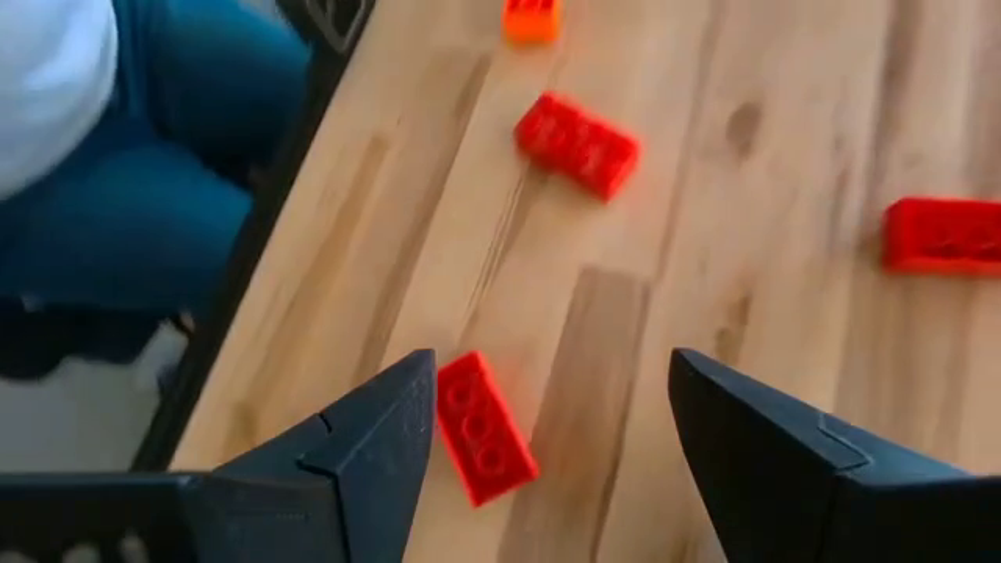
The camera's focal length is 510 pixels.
The true width of the red block at pixel (488, 451) is 3.3 cm.
